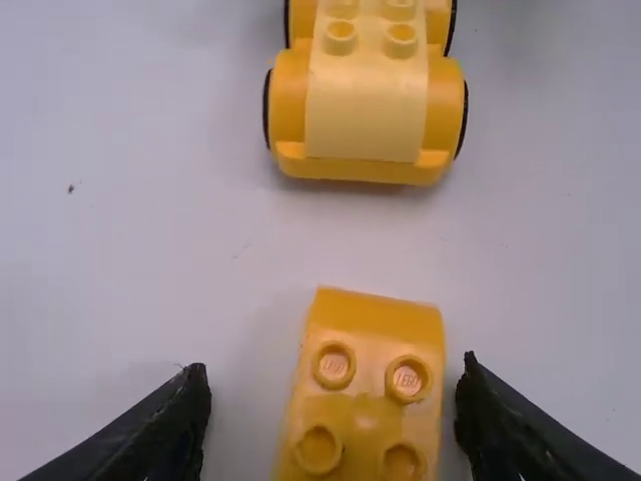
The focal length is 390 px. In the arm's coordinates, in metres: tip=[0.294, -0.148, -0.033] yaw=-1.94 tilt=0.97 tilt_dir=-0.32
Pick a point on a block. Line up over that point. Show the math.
Block: pixel (369, 427)
Where the gripper would land: (331, 386)
Error right in the picture ≈ 0.009 m
Error up in the picture ≈ -0.010 m
Picture right, in the arm's axes = (cos(yaw), sin(yaw)) = (cos(-1.94), sin(-1.94)) = (-0.361, -0.933)
Picture up, in the arm's axes = (-sin(yaw), cos(yaw)) = (0.933, -0.361)
Move = error right × picture right + error up × picture up = 0.009 × (-0.361, -0.933) + (-0.010) × (0.933, -0.361) = (-0.013, -0.005) m
Target = tip + move = (0.294, -0.148) + (-0.013, -0.005) = (0.281, -0.153) m
Length of the move = √((-0.013)² + (-0.005)²) = 0.014 m
Lined up before moving (within 0.02 m)? 0.014 < 0.02, so yes
